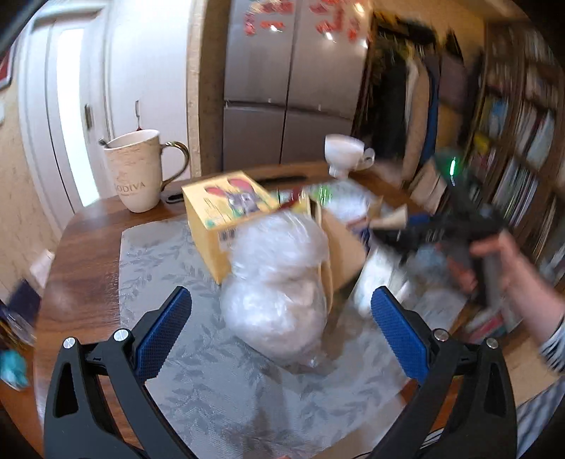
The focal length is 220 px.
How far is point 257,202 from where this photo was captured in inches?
7.77

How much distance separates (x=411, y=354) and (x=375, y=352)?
124 millimetres

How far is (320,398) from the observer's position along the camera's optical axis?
0.432ft

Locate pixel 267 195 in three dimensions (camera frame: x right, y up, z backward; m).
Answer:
(-0.014, 0.035, -0.208)

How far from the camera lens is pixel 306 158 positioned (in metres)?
1.086

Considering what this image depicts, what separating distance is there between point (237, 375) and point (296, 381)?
47mm

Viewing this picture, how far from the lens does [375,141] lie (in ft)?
3.925

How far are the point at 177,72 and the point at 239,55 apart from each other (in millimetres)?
427

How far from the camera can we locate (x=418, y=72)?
77.4cm

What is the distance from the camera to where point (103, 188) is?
4.261ft

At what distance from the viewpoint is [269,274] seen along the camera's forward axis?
127mm

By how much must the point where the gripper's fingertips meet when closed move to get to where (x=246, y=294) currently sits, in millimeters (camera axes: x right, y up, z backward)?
(-22, -4, -1)

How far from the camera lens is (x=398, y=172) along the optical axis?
1.138m

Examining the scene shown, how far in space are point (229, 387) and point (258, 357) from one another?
3.6cm

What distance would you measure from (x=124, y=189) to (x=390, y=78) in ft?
4.383

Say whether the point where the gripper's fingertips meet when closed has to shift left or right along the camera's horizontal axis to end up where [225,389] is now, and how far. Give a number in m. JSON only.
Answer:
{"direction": "left", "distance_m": 0.043}

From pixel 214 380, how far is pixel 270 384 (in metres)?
0.045

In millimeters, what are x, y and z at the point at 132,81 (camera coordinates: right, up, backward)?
(-983, 994, -918)

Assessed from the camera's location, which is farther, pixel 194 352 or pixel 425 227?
pixel 425 227

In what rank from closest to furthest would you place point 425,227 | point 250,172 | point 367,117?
1. point 425,227
2. point 250,172
3. point 367,117

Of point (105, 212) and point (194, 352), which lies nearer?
point (194, 352)

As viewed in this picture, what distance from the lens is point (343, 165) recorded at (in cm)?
40.9

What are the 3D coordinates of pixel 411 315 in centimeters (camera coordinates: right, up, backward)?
(5.6, -3.6, -7.6)

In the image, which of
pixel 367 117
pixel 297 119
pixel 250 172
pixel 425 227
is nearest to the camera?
pixel 425 227

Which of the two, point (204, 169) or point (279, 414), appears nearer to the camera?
point (279, 414)

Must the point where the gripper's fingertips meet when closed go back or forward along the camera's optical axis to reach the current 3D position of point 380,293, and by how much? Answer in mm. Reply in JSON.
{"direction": "back", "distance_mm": 31}

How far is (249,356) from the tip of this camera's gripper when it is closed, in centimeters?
7.8
